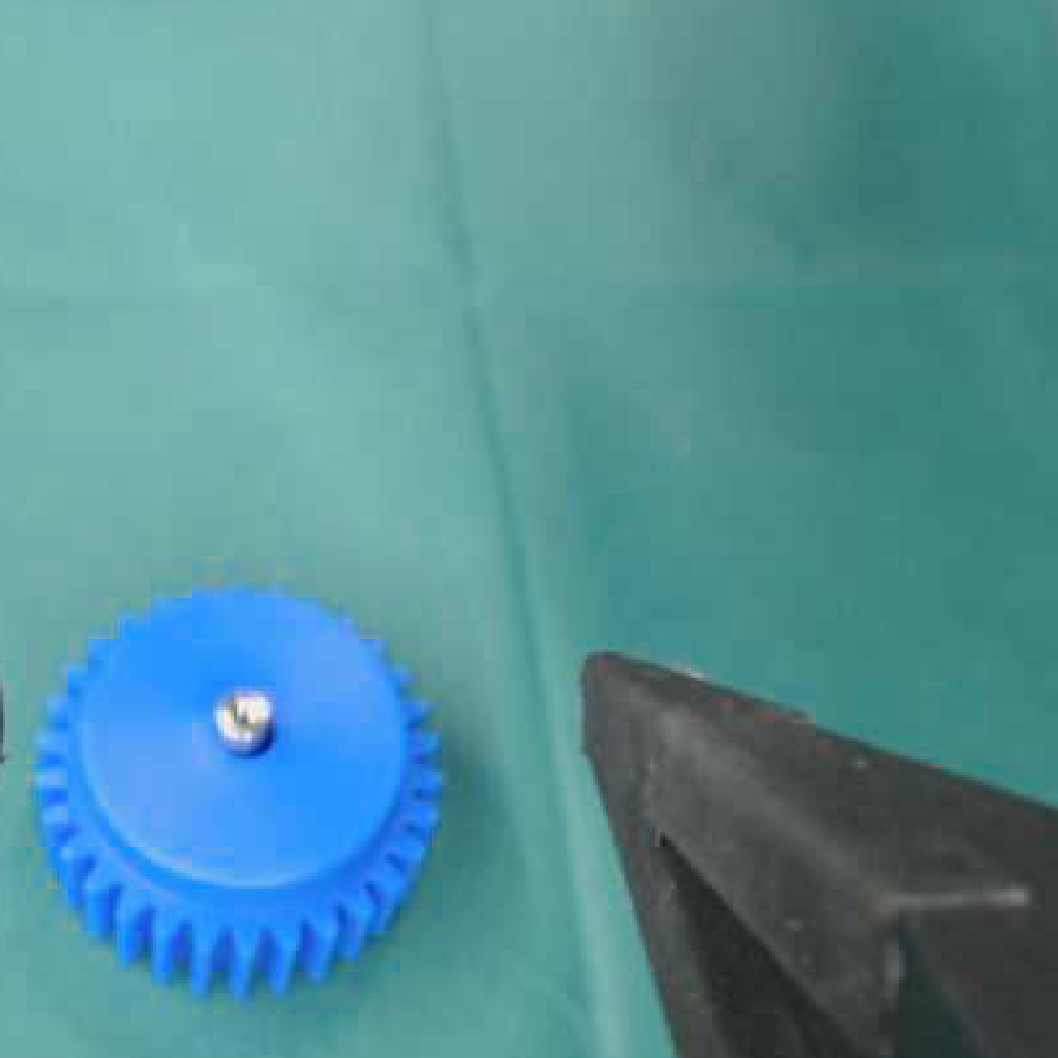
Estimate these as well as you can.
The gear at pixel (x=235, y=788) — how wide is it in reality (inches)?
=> 3.6
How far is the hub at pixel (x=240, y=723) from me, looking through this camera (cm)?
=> 36.9
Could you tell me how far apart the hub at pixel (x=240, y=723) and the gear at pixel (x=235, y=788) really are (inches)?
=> 0.6
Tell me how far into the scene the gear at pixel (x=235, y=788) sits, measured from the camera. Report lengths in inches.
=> 14.4
